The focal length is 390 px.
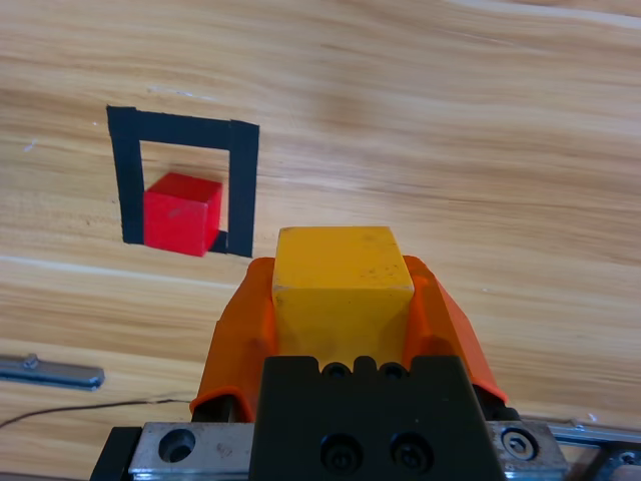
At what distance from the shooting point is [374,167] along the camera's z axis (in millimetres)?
271

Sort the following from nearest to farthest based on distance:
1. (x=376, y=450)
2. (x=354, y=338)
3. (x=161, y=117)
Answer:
1. (x=376, y=450)
2. (x=354, y=338)
3. (x=161, y=117)

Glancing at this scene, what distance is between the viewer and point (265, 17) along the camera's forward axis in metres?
0.231

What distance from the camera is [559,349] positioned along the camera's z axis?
34.1 centimetres

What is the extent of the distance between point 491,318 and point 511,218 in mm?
91

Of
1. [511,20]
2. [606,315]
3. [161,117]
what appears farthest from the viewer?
[606,315]

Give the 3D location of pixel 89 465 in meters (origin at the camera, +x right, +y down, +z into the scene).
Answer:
(-0.265, 0.249, 0.447)

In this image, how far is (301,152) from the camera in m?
0.268

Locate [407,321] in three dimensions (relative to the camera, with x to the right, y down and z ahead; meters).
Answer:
(0.028, 0.023, 0.125)

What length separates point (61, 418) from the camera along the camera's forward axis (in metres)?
0.409

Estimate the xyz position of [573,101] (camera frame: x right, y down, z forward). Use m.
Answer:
(0.160, -0.093, 0.246)

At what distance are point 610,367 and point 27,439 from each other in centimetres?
59.8

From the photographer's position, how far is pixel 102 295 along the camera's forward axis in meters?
0.332

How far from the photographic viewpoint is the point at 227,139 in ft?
0.872

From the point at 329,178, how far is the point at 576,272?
0.207 m

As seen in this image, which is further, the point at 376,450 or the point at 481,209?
the point at 481,209

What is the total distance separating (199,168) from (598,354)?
0.369 m

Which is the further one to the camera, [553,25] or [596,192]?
[596,192]

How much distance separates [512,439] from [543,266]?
0.862ft

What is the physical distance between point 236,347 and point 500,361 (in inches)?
12.52

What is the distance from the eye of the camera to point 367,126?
258 millimetres

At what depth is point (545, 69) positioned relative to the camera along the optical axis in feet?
0.780

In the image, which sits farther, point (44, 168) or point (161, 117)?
point (44, 168)
